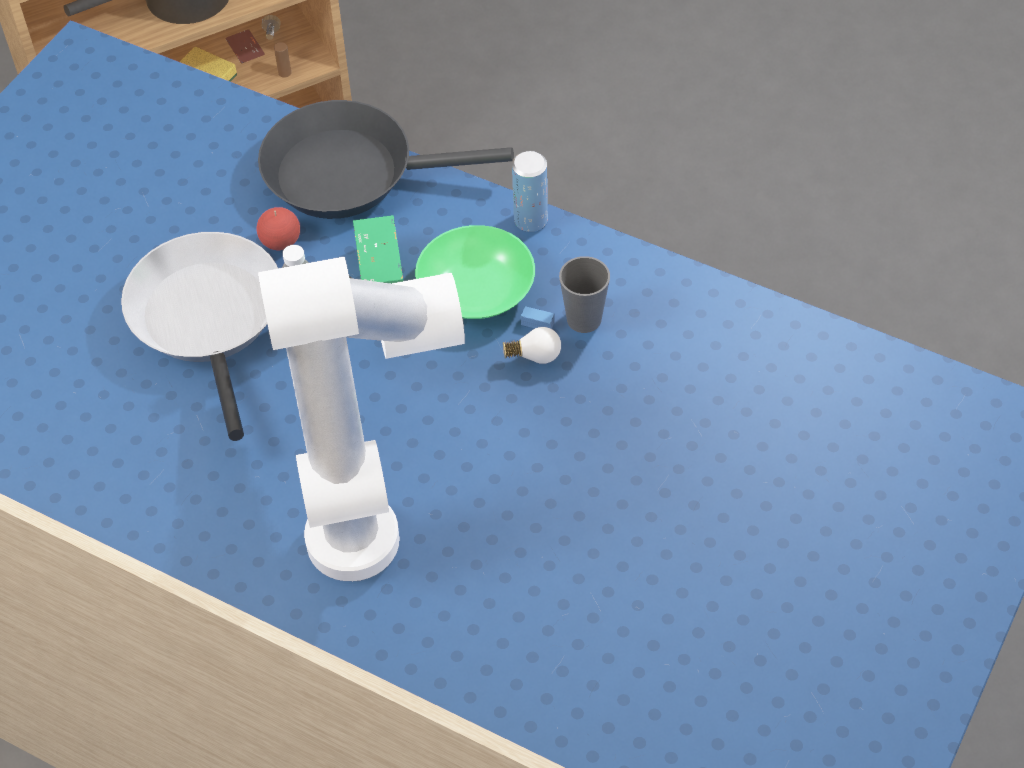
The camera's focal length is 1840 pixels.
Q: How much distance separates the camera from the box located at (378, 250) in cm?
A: 276 cm
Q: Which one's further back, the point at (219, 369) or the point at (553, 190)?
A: the point at (553, 190)
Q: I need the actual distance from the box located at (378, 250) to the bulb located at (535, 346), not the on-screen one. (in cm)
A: 29 cm
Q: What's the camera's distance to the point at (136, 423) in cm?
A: 267 cm
